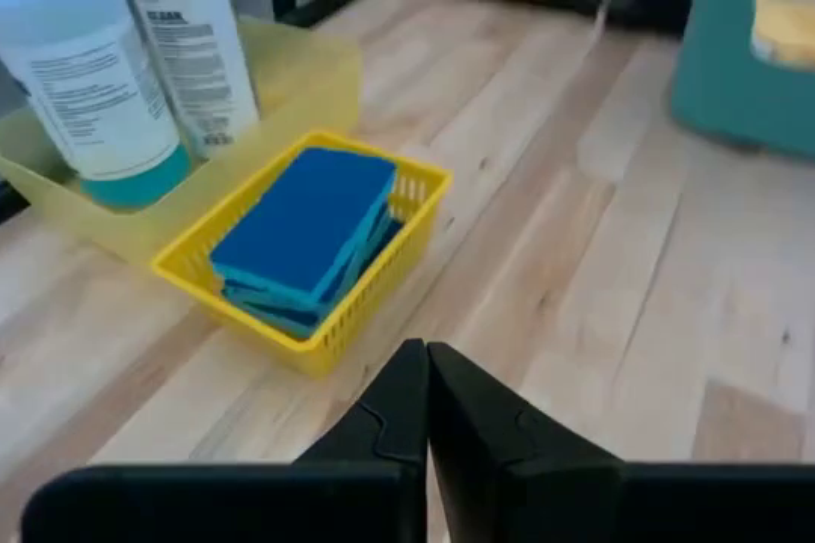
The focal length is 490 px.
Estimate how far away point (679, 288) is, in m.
0.31
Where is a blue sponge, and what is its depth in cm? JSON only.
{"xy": [293, 243], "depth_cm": 25.9}
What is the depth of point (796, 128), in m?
0.37
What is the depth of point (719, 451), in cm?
24.5
